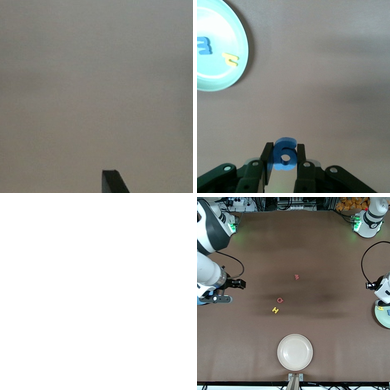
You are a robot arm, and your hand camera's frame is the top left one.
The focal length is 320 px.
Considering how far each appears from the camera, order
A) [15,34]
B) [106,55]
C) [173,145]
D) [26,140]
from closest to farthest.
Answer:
[15,34] → [106,55] → [26,140] → [173,145]

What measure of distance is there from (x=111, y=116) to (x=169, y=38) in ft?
0.430

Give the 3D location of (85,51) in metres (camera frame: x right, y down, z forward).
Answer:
(-0.015, -0.059, 0.426)

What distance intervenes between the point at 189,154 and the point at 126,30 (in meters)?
0.208

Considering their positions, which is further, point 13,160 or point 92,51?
point 13,160

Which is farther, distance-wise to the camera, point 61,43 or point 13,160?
point 13,160

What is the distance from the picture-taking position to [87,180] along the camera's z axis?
1.648ft

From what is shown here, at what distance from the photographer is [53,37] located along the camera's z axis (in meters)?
0.413

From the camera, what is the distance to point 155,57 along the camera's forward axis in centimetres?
44.3

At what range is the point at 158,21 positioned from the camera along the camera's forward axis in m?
0.425

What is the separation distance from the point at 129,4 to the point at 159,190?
28.3 centimetres

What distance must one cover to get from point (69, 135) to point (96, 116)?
4.7cm

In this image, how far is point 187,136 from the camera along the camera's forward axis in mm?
495

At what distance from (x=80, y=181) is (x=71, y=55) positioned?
196mm

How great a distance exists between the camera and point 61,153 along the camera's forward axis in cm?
47.9

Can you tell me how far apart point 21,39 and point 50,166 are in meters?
0.194

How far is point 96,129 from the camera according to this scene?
47.1 cm

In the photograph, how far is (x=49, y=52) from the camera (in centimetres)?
41.9

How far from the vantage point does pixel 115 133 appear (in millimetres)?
478

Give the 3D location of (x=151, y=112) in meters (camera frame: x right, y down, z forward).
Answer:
(0.074, 0.020, 0.473)

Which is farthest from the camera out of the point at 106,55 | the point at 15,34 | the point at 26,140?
the point at 26,140

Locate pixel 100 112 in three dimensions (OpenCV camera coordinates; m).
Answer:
(0.004, 0.021, 0.462)

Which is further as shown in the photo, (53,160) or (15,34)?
(53,160)
